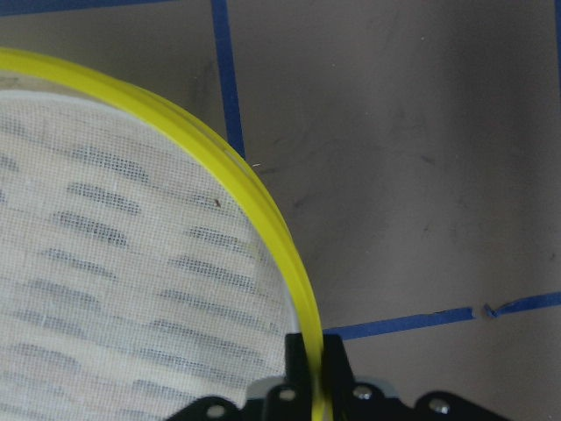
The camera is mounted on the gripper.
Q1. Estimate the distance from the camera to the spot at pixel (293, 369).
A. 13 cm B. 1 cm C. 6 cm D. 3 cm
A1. A

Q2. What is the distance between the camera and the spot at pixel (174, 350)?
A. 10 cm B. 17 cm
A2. B

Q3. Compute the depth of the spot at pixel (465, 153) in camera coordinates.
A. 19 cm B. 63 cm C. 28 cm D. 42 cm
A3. C

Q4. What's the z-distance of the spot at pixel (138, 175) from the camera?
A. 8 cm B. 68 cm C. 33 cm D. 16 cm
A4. D

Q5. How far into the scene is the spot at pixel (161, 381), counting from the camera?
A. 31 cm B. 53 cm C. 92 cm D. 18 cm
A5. D

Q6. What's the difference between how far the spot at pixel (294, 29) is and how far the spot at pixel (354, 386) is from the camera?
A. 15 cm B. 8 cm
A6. A

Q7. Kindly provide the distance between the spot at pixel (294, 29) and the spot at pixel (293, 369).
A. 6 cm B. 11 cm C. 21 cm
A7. C

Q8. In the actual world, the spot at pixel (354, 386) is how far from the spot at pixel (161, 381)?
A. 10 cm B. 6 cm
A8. A

